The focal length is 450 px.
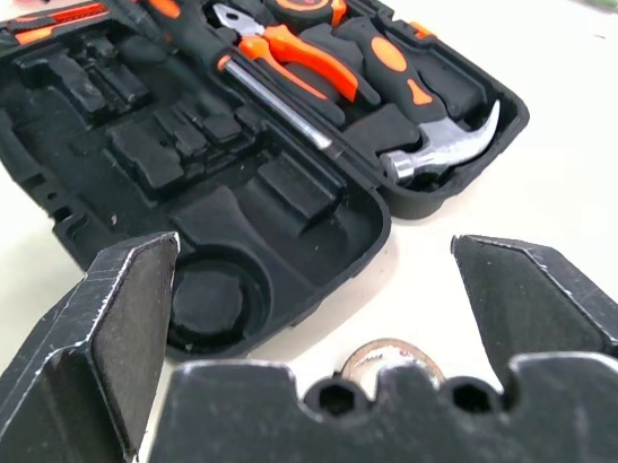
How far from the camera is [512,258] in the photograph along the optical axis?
0.267 feet

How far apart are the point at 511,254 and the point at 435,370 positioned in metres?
0.134

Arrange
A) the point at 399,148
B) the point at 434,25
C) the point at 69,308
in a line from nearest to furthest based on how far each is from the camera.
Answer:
the point at 69,308
the point at 399,148
the point at 434,25

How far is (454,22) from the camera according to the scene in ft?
1.148

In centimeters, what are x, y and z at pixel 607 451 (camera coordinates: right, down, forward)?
(2.9, 2.1, 4.5)

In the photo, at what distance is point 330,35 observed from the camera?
33.2 centimetres

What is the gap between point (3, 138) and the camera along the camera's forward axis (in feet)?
0.770

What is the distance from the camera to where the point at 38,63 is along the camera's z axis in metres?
0.274

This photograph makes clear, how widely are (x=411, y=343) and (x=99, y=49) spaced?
263mm

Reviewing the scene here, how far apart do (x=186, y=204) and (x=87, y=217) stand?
0.157ft

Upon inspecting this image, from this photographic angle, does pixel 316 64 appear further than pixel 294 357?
Yes

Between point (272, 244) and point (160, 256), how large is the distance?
0.142m

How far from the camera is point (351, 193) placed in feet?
0.822

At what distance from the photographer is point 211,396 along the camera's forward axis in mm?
48

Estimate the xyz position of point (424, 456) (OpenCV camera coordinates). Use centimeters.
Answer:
(1.1, 2.2, 4.3)

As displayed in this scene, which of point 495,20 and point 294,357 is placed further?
point 495,20

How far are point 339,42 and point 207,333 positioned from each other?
0.771 ft

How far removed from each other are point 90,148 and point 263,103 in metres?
0.108

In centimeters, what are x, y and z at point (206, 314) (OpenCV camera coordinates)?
(-4.6, 3.7, 19.9)

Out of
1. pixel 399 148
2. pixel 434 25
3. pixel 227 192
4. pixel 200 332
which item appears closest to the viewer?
pixel 200 332

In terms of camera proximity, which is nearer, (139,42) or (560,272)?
(560,272)

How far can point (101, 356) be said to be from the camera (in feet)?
0.199

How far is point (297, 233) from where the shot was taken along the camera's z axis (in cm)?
24.2
